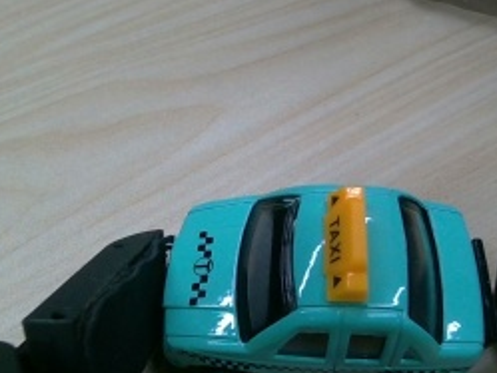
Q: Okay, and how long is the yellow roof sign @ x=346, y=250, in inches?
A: around 0.7 in
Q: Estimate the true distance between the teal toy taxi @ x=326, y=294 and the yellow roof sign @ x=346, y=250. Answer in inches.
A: around 0.3 in
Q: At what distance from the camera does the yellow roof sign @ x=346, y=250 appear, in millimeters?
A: around 64 mm
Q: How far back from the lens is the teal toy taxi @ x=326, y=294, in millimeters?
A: around 65 mm
